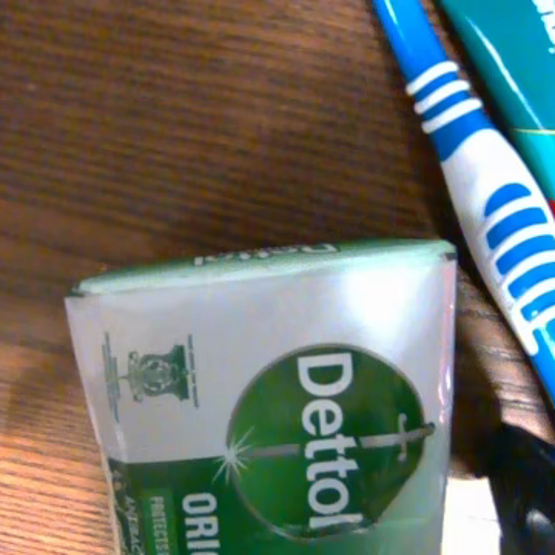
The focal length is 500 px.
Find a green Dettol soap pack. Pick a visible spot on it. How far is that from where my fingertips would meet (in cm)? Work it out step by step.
Where the fingertips would meet: pixel (211, 459), depth: about 9.5 cm
Green Dettol soap pack: pixel (267, 361), depth: about 7.0 cm
Forward = object depth - fingertip depth = 7.0 - 9.5 = -2.5 cm
Right of the fingertips: about 0.8 cm
Down from the fingertips: about -2.3 cm
Distance = sqrt(forward^2 + right^2 + down^2) = sqrt((-2.5)^2 + 0.8^2 + (-2.3)^2) = 3.5 cm
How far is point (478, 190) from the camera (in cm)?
8.4
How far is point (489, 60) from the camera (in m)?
0.083
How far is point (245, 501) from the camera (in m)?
0.074
